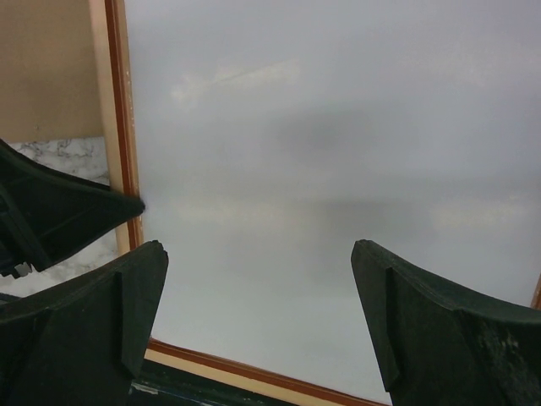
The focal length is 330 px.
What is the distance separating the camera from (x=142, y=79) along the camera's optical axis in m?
0.278

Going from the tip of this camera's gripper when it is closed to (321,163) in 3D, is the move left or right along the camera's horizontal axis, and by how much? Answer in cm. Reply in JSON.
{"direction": "right", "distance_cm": 4.2}

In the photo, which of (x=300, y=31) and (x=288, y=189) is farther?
(x=288, y=189)

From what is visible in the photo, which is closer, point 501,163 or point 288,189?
point 501,163

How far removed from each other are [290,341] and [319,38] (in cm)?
25.2

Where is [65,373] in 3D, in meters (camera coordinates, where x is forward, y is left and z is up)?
(0.077, 0.049, -0.040)

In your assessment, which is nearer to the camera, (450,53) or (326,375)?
(450,53)

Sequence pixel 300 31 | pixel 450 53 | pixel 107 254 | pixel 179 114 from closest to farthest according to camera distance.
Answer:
pixel 450 53 < pixel 300 31 < pixel 179 114 < pixel 107 254

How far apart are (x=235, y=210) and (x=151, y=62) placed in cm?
14.0

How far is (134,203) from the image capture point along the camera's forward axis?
28.8 centimetres

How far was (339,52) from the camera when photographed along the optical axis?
0.724 feet

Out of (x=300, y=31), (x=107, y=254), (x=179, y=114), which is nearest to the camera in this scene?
(x=300, y=31)

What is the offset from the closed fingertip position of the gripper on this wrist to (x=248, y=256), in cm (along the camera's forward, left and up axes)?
(14.4, 1.5, -2.6)

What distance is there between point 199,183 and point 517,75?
0.773ft

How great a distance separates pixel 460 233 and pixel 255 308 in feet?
0.599

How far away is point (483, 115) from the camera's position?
0.667ft

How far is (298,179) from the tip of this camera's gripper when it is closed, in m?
0.118

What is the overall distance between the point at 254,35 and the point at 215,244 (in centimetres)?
17.4

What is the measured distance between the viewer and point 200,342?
1.125 feet

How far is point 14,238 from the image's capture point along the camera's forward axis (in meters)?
0.221

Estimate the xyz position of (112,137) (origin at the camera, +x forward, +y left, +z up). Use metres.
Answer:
(0.283, 0.138, 0.058)

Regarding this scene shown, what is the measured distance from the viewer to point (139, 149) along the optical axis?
299 mm

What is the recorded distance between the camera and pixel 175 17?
0.829 ft

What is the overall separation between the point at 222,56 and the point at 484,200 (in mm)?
211

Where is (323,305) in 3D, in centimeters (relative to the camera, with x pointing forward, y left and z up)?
(28.2, -4.3, -8.6)

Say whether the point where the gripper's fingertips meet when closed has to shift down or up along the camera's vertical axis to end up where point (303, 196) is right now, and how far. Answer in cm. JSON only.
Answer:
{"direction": "up", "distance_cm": 2.6}

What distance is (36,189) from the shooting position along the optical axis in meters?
0.226
